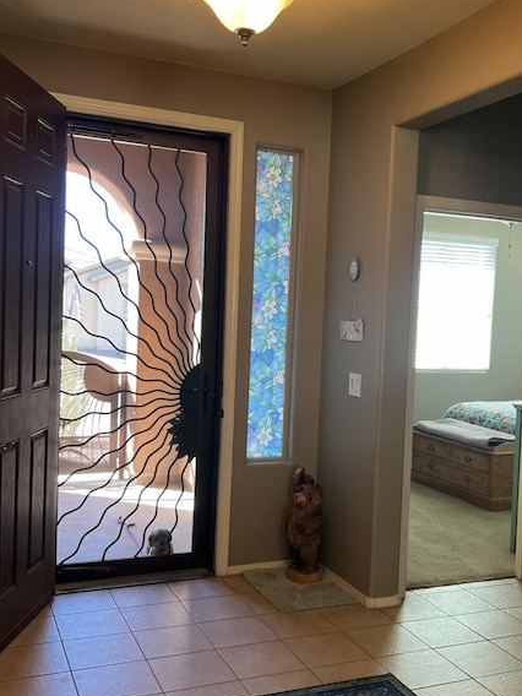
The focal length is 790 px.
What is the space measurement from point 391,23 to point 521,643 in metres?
2.75

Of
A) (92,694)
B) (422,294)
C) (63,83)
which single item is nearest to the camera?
(92,694)

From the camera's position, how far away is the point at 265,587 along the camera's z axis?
4025 mm

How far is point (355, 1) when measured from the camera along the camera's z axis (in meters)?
3.11

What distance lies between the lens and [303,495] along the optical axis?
13.5ft

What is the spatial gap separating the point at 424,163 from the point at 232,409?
162 cm

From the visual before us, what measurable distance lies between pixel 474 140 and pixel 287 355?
1.52 meters

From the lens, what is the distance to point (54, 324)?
3.72 metres

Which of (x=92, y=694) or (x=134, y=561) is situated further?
(x=134, y=561)

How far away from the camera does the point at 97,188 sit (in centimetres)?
403

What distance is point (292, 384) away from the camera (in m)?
4.38

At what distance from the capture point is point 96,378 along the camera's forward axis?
4.10 m

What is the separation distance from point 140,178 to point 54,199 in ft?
1.90

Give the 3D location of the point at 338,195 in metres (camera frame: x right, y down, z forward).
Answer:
(0.42, -0.82, 4.24)

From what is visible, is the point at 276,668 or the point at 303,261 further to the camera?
the point at 303,261

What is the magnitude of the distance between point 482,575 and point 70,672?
2365 mm

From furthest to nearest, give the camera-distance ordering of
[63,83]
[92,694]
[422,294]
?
1. [422,294]
2. [63,83]
3. [92,694]

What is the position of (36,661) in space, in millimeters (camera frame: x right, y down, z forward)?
(-887, 1241, 3170)

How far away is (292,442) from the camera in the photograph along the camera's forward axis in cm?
437

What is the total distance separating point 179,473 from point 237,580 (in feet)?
2.12

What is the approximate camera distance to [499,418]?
6353 mm

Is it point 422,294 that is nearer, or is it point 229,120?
point 229,120

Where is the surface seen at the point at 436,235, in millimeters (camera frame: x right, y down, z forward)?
(1645, -1047, 7307)
